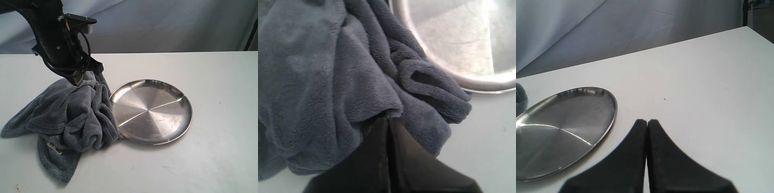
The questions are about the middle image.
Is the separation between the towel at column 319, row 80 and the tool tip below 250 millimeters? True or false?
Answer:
True.
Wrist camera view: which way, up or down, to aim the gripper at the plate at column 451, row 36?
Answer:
Up.
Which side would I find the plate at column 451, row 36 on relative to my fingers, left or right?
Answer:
Right.
